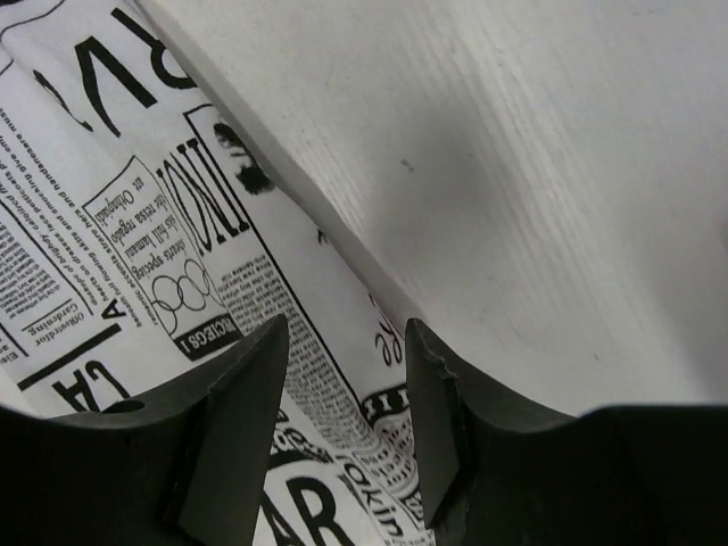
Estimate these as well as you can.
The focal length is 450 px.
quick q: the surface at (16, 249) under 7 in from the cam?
No.
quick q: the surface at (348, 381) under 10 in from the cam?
Yes.
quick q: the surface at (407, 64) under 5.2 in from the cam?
No.
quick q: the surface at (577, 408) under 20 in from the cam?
Yes.
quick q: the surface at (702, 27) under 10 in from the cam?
Yes.
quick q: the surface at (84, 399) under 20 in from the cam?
Yes.
